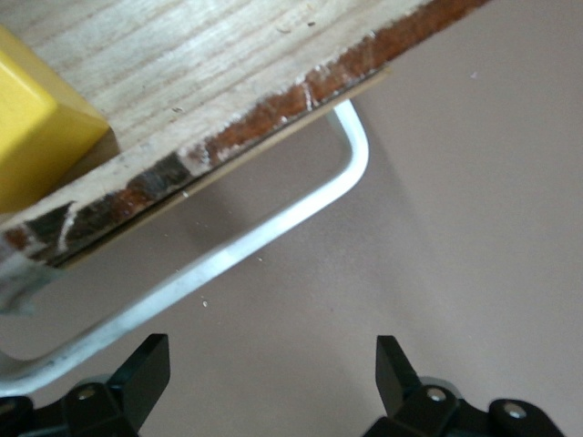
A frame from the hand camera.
> How far does the spot at pixel (x=432, y=278) lie from the point of view of this shot (cm)?
31.1 cm.
> How far does the spot at pixel (x=504, y=25) lie from the point of view of this shot (cm)?
29.9 cm.
> How far does the spot at pixel (x=55, y=198) lie from the point of view of this shot (cm)?
9.8 cm.
> How far does the spot at pixel (x=472, y=177) lie from the point of view of this shot (cm)?
30.8 cm.
